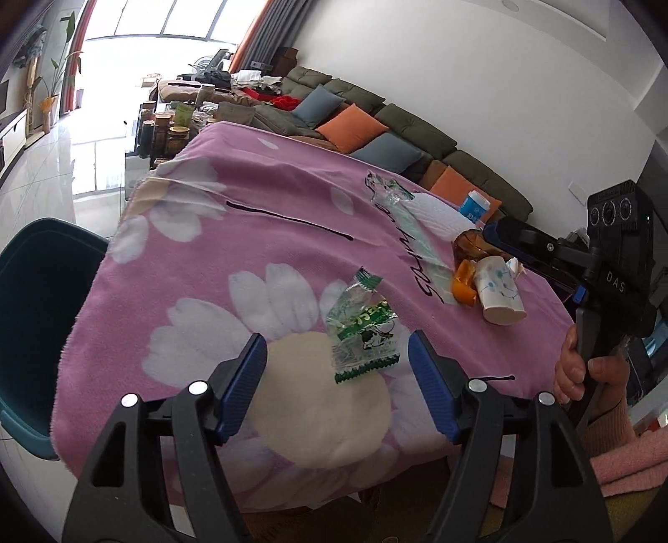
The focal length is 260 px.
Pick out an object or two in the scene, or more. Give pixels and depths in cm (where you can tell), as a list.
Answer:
- brown wrapper [471,244]: 28.1 cm
- blue-capped tub [474,206]: 49.3 cm
- teal bin [37,317]
- tipped paper cup [499,292]: 25.0 cm
- pink flowered cloth [259,259]: 17.0 cm
- sofa [417,131]: 163.1 cm

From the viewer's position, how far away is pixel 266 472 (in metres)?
0.082

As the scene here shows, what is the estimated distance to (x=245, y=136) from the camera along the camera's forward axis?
320 mm

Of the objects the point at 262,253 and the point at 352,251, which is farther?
the point at 352,251

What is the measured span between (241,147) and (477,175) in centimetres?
162.3

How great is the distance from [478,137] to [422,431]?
1.973m

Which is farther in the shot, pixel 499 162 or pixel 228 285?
pixel 499 162

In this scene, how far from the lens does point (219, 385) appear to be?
3.05 inches

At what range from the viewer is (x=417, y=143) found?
1618 mm

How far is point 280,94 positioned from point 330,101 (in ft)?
2.710

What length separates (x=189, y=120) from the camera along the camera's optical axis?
2.581 ft

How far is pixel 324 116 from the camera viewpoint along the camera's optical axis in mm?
1886

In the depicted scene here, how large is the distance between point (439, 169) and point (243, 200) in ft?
5.241

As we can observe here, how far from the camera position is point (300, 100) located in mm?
2118

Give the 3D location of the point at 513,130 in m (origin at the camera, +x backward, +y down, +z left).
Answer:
(-1.292, -0.978, -1.240)

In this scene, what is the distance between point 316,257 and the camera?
198 mm

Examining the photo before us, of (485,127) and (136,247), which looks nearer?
(136,247)

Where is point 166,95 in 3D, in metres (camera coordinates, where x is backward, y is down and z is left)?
(-1.331, -1.369, 1.349)
